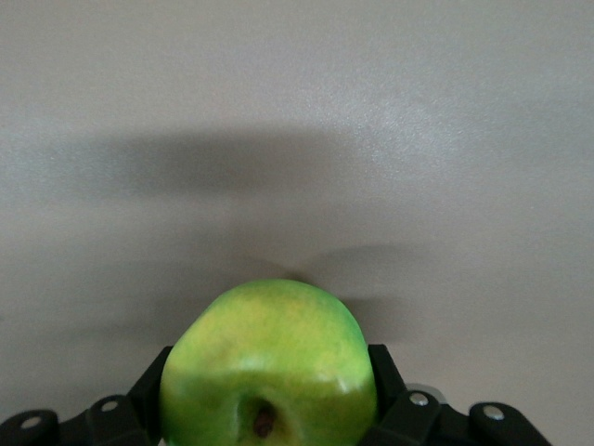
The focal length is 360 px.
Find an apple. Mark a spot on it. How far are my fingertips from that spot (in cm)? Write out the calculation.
Where the fingertips would meet: at (275, 355), depth ≈ 16.4 cm
Apple: at (271, 369), depth ≈ 11.2 cm
Ahead = object depth - fingertip depth = 11.2 - 16.4 = -5.2 cm
Right of the fingertips ≈ 0.2 cm
Down from the fingertips ≈ -1.4 cm
Total distance = √(ahead² + right² + down²) = √((-5.2)² + 0.2² + (-1.4)²) = 5.4 cm
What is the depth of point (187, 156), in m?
0.178
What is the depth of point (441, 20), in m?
0.164
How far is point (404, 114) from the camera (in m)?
0.173
